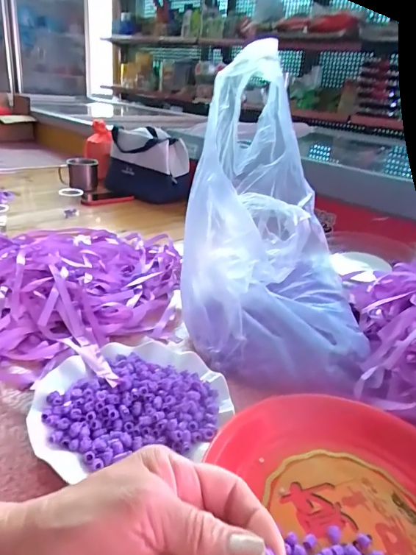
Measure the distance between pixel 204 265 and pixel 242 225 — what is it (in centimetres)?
6.6

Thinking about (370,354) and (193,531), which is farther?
(370,354)

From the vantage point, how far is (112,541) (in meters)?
0.186

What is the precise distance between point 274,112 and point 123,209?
26.56 inches

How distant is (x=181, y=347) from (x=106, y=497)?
0.338 m

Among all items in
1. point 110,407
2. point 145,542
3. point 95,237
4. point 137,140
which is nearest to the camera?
point 145,542

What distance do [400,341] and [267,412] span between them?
176 mm

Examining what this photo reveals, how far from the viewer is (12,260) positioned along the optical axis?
59.4cm

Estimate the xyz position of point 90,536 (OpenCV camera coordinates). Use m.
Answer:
(-0.053, 0.116, 0.186)

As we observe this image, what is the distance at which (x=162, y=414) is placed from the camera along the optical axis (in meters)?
0.381

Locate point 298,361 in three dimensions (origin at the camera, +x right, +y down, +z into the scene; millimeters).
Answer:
(101, 95, 467)

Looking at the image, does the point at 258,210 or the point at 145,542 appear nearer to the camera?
the point at 145,542

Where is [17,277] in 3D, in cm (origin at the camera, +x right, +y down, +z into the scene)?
(-25.7, 0.0, 55.9)

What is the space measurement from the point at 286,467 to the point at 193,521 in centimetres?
18.4

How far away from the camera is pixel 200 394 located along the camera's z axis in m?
0.411

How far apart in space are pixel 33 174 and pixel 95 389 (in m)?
1.118

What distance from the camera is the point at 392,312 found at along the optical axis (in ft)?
1.782

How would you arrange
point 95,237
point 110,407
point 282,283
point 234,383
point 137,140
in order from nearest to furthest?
point 110,407, point 234,383, point 282,283, point 95,237, point 137,140

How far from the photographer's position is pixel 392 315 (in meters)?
0.540

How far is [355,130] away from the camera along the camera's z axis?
98.08 inches

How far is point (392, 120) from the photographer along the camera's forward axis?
2.481 m

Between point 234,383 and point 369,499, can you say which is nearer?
point 369,499

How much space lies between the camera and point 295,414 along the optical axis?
39.7 centimetres
